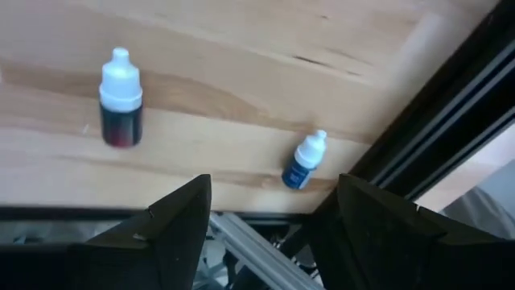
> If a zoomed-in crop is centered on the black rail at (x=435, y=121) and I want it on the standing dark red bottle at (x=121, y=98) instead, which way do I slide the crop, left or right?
left
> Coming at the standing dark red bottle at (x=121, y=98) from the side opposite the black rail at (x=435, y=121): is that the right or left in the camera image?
left
